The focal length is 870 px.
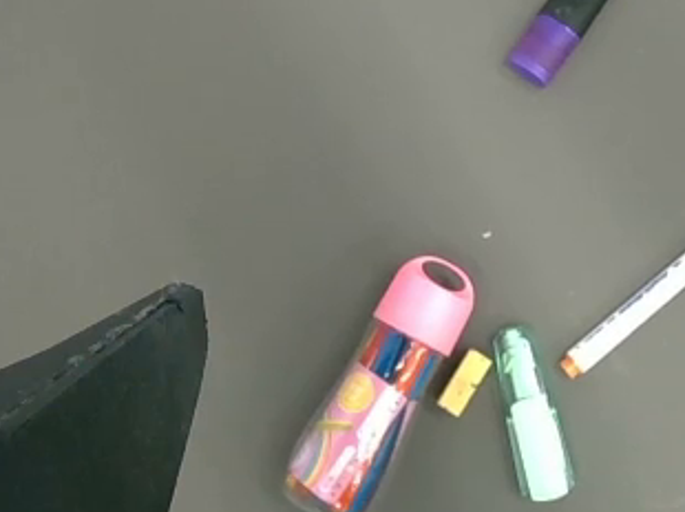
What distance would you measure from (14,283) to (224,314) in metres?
0.12

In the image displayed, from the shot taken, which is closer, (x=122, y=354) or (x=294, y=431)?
(x=122, y=354)

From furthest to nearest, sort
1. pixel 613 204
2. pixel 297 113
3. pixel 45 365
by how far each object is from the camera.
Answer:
pixel 297 113 > pixel 613 204 > pixel 45 365

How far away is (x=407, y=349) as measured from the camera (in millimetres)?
417

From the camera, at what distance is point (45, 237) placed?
1.646ft

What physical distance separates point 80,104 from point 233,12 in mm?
102

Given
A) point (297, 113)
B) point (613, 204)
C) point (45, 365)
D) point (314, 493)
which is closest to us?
point (45, 365)

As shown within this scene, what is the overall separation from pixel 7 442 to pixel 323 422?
336 mm

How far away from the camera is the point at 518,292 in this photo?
0.45 m

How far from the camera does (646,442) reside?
0.43 metres

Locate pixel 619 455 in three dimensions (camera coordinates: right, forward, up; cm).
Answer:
(13.9, 42.7, -10.0)

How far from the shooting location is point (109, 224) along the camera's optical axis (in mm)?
495

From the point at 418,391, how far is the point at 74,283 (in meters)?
0.20

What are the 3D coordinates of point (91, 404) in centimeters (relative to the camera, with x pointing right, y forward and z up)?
(-3.1, 11.2, -1.8)

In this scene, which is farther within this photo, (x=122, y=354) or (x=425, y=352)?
(x=425, y=352)

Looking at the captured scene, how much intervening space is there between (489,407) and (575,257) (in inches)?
3.53

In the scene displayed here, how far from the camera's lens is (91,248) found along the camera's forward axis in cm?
49.5

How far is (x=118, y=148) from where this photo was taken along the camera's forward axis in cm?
50.0

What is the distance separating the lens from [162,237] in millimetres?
488

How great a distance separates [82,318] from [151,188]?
3.13 inches

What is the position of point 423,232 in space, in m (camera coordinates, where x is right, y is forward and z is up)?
(0.044, 0.461, 0.013)

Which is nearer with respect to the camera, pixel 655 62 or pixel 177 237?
pixel 655 62

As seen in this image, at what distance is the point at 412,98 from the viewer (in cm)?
47.2
